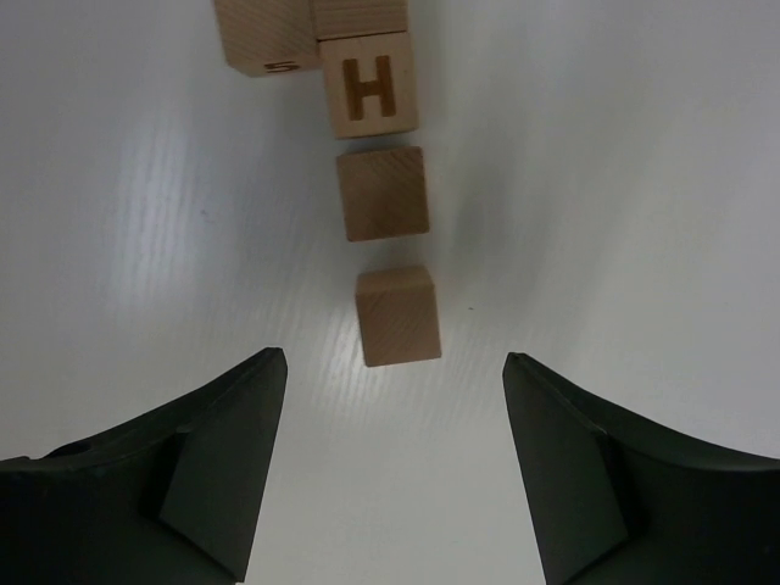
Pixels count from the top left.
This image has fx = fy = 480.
How far are you from the plain cube? Measure from the fingertips. Measure in cm. Just the number.
2.7
